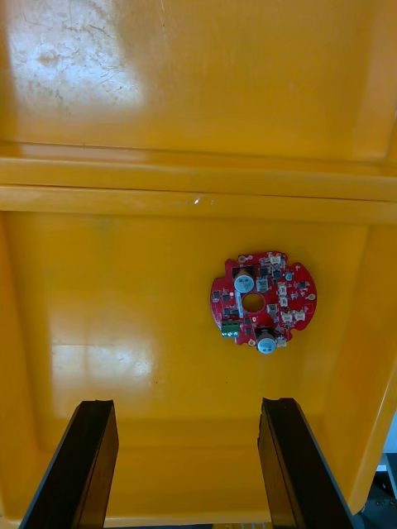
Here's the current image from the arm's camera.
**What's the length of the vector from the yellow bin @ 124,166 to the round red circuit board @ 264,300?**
16.6 centimetres

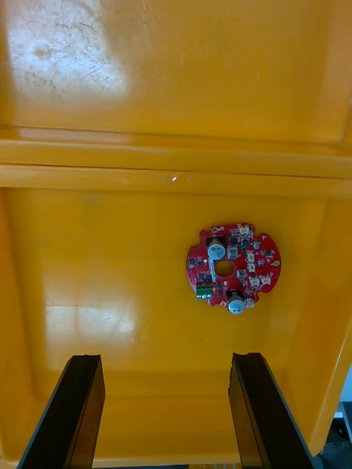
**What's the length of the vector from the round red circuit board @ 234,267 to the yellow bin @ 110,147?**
16.7 centimetres

